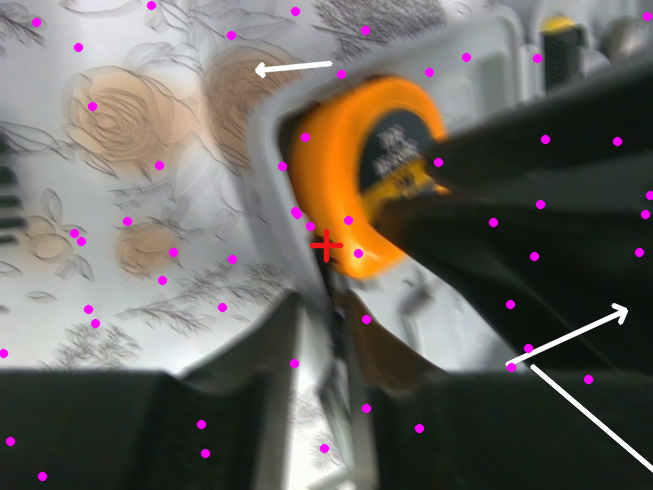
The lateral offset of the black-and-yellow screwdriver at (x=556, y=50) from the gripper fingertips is 9.9 cm to the right.
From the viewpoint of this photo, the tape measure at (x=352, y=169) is 11.2 cm away.
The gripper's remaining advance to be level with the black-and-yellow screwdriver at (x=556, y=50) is 8.7 cm.
